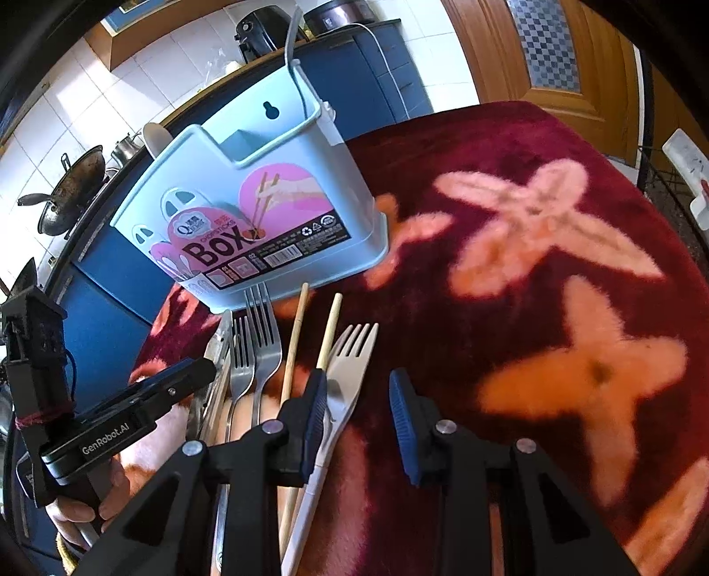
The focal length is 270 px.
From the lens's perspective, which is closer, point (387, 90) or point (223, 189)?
point (223, 189)

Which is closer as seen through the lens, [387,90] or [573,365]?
[573,365]

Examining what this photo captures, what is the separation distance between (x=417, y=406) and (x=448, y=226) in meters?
0.130

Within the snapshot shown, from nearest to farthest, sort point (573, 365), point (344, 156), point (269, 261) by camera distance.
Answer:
point (573, 365)
point (344, 156)
point (269, 261)

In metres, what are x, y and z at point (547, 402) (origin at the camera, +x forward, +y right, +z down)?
(0.086, 0.078, 0.039)

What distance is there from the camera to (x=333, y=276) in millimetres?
192

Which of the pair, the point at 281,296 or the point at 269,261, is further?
the point at 281,296

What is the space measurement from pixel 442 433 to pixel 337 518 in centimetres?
7.0

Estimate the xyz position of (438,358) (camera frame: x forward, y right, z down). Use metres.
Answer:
(0.121, 0.039, 0.024)

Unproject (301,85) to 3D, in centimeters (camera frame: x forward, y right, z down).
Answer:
(11.5, -3.1, -12.8)

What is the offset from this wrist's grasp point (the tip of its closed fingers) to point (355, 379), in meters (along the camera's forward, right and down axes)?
(0.000, -0.001, -0.001)

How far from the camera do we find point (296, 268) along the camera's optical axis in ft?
0.613

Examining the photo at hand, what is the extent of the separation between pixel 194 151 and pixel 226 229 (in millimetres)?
57

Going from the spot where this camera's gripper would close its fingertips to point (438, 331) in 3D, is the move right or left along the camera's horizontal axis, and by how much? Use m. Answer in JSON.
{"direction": "right", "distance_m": 0.040}

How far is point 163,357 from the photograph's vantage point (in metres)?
0.238

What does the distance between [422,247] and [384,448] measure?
4.88 inches

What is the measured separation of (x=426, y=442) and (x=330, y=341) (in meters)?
0.087

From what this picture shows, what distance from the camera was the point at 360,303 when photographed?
0.547ft

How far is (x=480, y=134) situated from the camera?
0.747 ft

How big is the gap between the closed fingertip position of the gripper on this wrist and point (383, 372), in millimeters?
14

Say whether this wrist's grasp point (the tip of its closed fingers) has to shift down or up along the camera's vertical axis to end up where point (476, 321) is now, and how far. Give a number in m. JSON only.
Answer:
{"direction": "up", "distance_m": 0.029}

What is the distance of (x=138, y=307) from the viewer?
54.4 cm

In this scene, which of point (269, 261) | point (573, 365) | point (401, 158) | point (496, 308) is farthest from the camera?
point (401, 158)

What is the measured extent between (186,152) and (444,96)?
5.077ft

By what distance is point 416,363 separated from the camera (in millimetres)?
125

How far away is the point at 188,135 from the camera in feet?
0.330

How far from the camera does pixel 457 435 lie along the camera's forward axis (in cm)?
7.3
